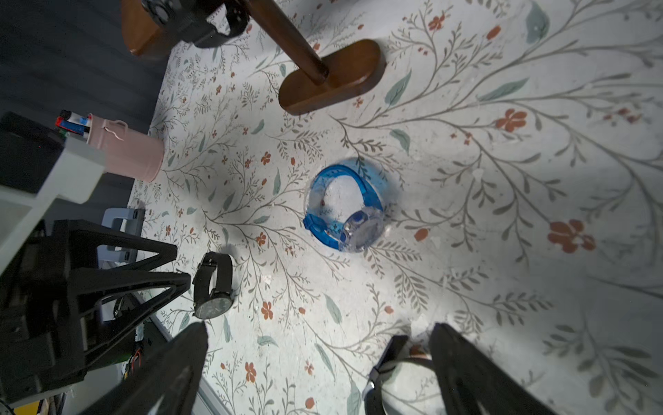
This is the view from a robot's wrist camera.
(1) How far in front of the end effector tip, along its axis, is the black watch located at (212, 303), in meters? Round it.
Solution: 0.13 m.
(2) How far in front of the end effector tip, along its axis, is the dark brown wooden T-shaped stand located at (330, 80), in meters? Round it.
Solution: 0.20 m.
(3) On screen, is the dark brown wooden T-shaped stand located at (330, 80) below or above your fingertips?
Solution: Above.
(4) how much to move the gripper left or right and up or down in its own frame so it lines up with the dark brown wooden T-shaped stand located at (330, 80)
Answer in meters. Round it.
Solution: Right by 0.01 m and up by 0.09 m.
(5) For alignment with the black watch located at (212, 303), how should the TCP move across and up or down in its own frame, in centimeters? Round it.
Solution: Left by 13 cm and down by 13 cm.
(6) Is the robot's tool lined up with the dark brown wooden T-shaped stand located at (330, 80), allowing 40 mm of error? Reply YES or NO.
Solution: NO.
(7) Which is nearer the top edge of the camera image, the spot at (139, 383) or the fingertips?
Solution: The fingertips.
